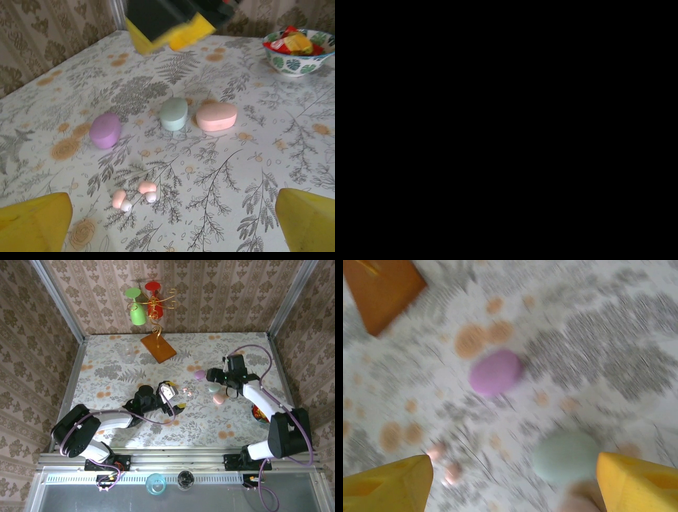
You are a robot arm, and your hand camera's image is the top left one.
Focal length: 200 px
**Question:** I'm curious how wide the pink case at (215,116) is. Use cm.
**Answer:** 5.9 centimetres

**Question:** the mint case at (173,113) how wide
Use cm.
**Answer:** 4.1 centimetres

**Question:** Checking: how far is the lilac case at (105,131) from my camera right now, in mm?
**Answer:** 293 millimetres

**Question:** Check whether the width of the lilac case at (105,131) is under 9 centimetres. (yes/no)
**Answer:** yes

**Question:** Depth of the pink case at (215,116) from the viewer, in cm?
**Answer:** 28.9 centimetres

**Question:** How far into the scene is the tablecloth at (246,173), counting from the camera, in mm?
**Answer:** 245 millimetres

